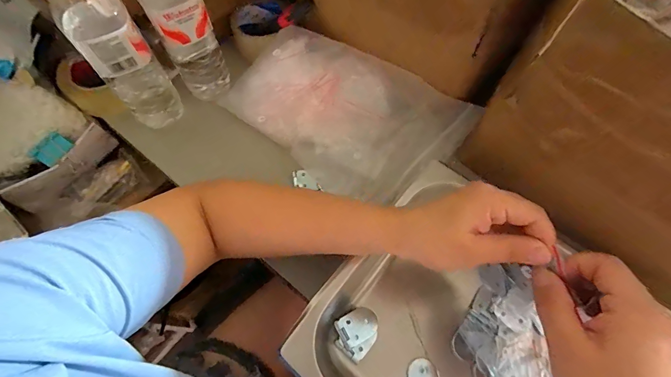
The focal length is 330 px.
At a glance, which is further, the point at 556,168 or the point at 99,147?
the point at 99,147

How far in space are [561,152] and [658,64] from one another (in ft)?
0.45

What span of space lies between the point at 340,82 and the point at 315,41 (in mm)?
63

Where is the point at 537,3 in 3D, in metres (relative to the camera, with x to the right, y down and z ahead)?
(0.210, -0.193, 0.338)

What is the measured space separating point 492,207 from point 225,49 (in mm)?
480

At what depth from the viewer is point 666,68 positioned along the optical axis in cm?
21.0

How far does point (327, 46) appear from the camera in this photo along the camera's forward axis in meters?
0.44

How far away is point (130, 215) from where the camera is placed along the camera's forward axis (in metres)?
0.28

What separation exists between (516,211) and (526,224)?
12mm

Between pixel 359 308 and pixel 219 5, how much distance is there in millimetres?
442

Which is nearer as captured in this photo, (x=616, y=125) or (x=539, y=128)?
(x=616, y=125)

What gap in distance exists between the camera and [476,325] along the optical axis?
1.139 feet

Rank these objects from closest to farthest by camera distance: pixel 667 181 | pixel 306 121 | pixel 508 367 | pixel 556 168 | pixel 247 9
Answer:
pixel 667 181
pixel 508 367
pixel 556 168
pixel 306 121
pixel 247 9

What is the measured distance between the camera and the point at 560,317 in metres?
0.22

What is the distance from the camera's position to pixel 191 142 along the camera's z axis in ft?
1.77

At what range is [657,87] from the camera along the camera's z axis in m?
0.22

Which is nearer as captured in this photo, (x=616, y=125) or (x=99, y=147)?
(x=616, y=125)

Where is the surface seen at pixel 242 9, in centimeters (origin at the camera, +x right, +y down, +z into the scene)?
(-14.3, -27.4, 49.7)

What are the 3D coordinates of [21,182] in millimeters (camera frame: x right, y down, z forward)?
(-415, -8, 430)

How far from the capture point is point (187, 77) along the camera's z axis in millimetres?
438

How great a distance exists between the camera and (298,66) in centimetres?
44.6

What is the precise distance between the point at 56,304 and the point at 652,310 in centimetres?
35.3

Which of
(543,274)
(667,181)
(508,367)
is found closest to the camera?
(543,274)
